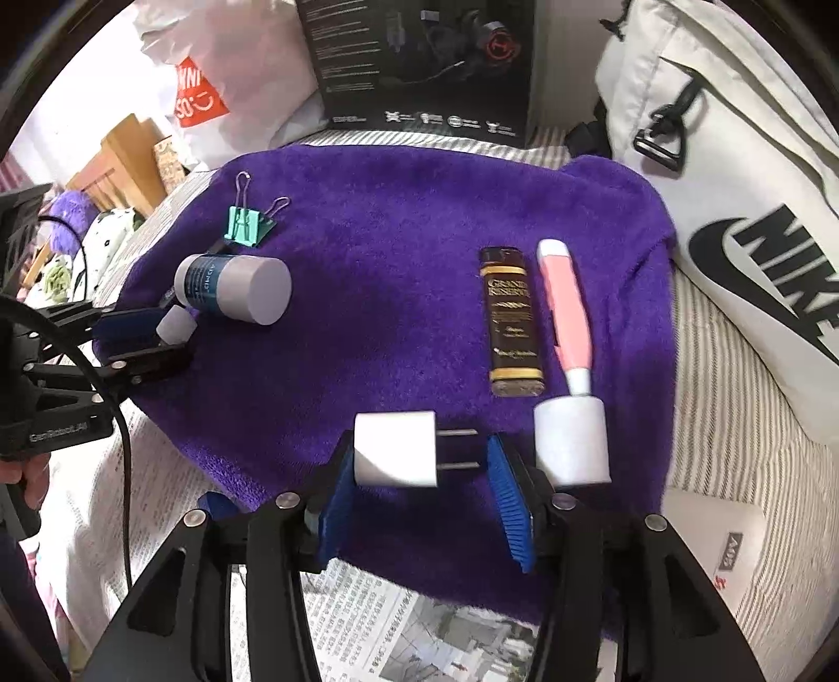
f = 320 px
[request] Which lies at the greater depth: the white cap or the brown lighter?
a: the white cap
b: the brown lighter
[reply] b: the brown lighter
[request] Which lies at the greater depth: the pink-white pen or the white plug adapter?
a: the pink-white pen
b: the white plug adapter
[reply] a: the pink-white pen
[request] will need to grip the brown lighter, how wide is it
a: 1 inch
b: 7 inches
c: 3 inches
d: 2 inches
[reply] a: 1 inch
